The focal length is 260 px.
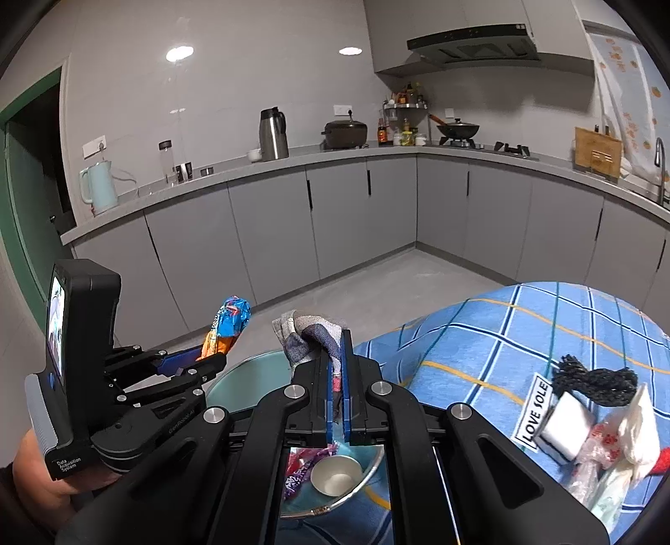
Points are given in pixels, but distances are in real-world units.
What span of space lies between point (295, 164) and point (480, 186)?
1.04 meters

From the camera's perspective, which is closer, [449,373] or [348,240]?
[449,373]

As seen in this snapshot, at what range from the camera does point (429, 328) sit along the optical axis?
0.37 meters

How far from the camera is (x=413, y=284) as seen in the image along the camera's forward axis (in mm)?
1511

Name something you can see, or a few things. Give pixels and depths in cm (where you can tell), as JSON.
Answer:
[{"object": "purple wrapper", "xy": [300, 470], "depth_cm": 30.2}, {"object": "small metal cup", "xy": [335, 476], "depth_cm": 27.5}, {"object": "blue checked cloth", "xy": [503, 336], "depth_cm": 27.3}, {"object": "black mesh scrap", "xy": [595, 382]}]

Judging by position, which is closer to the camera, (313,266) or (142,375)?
(142,375)

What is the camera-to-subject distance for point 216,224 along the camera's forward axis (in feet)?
3.45

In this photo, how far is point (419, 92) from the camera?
5.732 ft

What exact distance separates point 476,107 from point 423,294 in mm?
1532

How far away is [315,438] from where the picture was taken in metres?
0.07

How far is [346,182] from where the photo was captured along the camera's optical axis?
135.1 cm

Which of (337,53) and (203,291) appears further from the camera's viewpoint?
(337,53)

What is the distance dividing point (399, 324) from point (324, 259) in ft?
1.83

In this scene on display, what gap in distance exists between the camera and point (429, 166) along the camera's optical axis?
1514mm

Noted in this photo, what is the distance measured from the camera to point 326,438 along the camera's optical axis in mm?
66

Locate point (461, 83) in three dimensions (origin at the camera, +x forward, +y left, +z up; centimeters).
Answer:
(144.6, -103.5, 152.6)

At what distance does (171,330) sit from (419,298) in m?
1.34

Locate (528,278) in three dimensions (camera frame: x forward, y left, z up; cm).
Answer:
(117.5, -113.6, -1.8)
